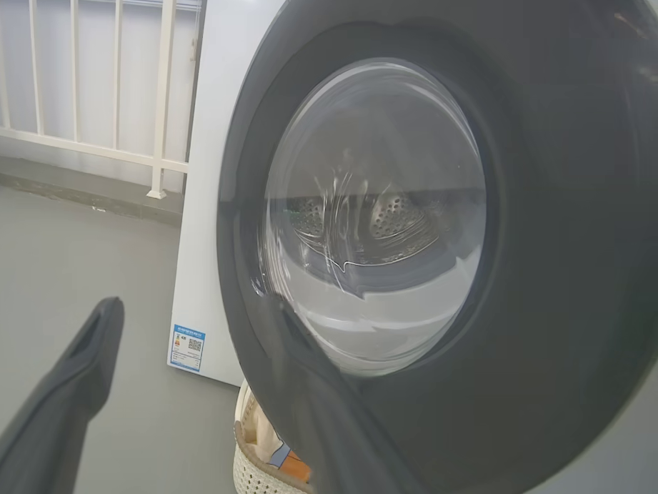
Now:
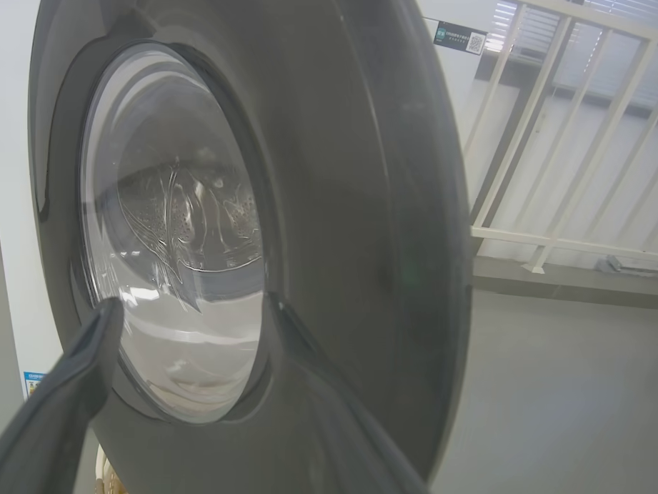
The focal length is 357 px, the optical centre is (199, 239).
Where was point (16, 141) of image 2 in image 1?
[212, 128]
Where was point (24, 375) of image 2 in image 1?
[174, 328]
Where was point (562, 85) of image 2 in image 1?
out of view
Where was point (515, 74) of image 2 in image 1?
out of view
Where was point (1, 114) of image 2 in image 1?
[205, 105]
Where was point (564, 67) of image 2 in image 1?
out of view
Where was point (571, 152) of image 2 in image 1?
out of view
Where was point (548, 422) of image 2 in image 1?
out of view
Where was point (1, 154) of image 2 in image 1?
[198, 138]
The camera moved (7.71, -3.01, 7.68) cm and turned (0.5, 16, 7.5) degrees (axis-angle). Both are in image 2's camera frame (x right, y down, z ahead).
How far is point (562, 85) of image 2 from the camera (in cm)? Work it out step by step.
Match in image 1: out of view, so can't triangulate
Depth by eye ≈ 103.7 cm
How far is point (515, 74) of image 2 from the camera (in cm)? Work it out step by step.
Match in image 1: out of view, so can't triangulate
Depth by eye ≈ 102.8 cm
